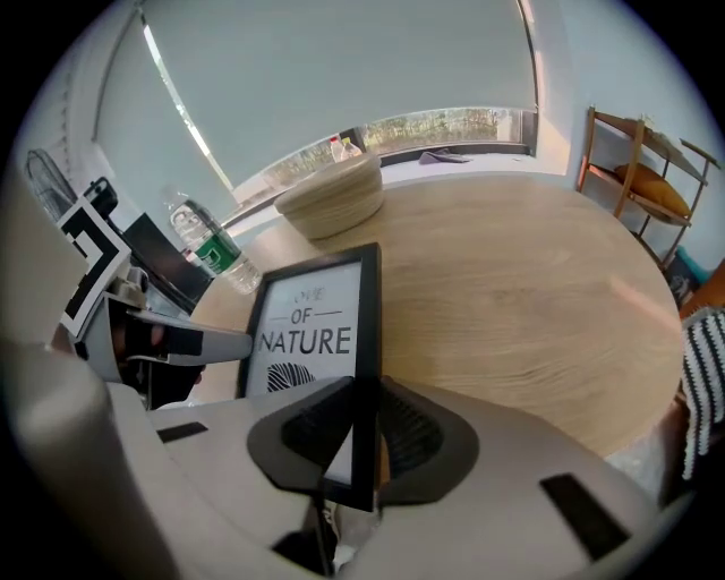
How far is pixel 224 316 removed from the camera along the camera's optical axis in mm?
296

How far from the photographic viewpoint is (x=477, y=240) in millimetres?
200

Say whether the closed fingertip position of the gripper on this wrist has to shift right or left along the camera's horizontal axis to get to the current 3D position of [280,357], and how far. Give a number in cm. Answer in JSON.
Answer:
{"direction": "left", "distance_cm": 6.4}

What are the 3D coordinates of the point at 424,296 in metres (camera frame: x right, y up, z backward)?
(0.064, -0.007, -0.176)

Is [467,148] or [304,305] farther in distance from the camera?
[467,148]

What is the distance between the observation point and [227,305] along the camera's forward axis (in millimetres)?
321

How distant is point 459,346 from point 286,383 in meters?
0.149

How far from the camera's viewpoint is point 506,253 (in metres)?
0.173

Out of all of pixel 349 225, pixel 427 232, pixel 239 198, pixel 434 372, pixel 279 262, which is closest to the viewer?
pixel 434 372

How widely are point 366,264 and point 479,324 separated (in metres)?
0.117

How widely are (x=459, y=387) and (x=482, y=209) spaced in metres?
0.280

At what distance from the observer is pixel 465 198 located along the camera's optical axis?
0.277 meters

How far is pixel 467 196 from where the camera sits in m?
0.281

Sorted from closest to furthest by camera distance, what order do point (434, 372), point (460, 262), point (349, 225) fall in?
point (434, 372), point (460, 262), point (349, 225)

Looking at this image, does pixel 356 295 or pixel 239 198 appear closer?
pixel 356 295

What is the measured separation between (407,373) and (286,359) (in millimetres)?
103

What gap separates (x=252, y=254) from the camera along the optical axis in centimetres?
44.6

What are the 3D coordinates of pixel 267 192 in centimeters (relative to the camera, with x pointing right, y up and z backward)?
(-72.0, 73.2, -108.2)

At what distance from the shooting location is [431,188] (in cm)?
34.1

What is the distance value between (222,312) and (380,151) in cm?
110.6

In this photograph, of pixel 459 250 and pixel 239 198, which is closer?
pixel 459 250

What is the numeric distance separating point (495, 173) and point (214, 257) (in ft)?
2.983

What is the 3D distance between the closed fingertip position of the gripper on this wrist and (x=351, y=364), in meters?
0.011

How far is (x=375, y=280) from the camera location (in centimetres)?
13.4

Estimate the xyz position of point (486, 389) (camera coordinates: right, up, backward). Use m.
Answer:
(0.095, -0.077, -0.105)

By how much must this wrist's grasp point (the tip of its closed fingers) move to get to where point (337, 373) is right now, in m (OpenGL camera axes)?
(-0.013, -0.008, -0.011)
